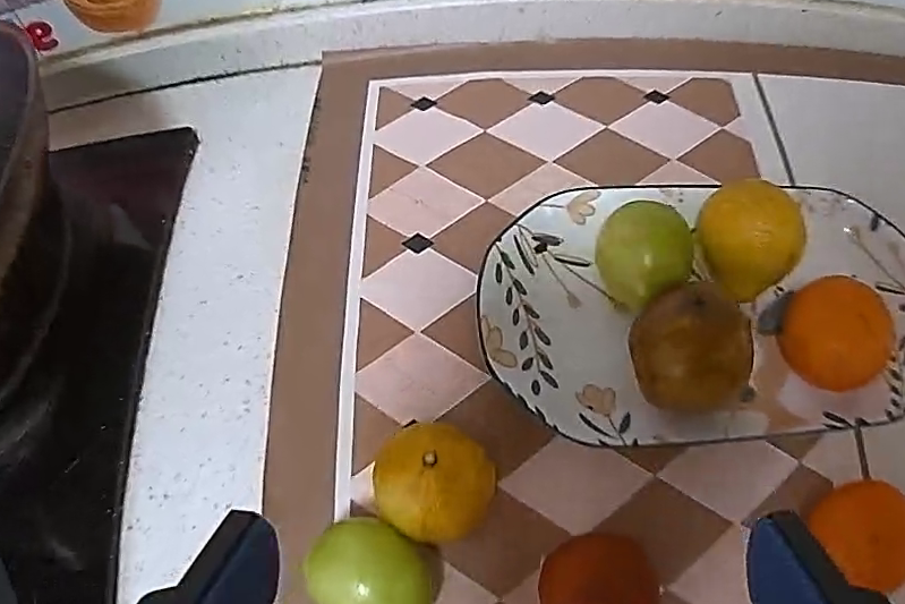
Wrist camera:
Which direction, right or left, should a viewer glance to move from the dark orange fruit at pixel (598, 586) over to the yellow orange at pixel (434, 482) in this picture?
left

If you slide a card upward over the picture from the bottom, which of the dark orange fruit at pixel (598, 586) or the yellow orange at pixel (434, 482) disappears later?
the yellow orange

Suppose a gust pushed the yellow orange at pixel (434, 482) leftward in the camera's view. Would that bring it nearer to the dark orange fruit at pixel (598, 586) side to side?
no

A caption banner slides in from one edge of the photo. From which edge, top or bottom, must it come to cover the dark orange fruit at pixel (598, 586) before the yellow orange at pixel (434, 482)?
bottom

